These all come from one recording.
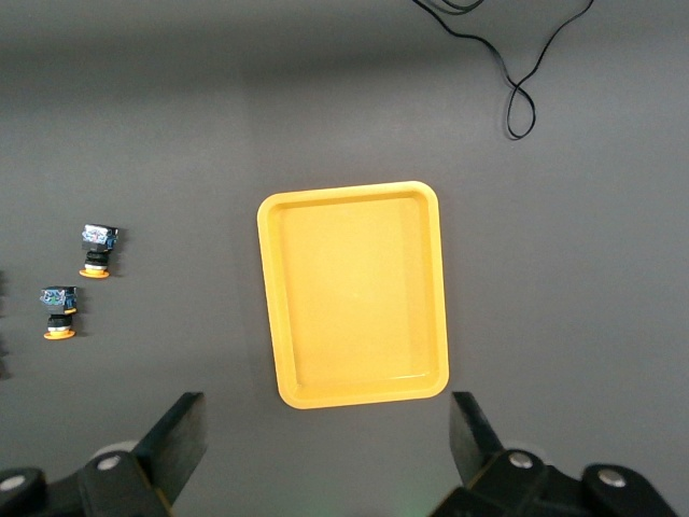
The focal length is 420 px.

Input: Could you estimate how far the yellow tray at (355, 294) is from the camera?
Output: Approximately 655 millimetres.
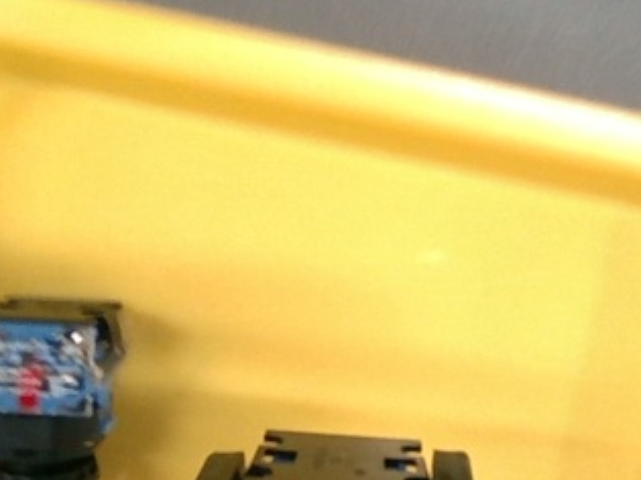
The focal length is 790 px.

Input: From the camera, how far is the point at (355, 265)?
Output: Approximately 233 millimetres.
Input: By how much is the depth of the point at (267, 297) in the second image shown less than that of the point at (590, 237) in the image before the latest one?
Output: 409 millimetres.
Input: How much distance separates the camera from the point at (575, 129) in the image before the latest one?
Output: Approximately 621 millimetres.
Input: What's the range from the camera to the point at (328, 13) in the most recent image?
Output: Approximately 225 millimetres.
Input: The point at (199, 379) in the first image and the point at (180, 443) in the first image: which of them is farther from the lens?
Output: The point at (199, 379) in the first image.
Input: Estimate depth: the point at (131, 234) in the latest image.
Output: Approximately 231 millimetres.
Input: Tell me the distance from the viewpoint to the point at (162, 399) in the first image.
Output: Approximately 682 millimetres.
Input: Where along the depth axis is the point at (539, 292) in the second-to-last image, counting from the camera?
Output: Approximately 656 millimetres.
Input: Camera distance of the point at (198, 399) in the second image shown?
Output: Approximately 239 millimetres.
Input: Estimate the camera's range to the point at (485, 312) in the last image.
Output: Approximately 235 millimetres.
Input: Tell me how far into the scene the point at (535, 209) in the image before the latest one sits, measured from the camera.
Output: Approximately 638 millimetres.
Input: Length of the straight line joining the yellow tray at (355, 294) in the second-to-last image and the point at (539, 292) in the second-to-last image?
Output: Approximately 291 millimetres.
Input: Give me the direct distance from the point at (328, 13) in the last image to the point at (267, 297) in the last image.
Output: Approximately 84 millimetres.
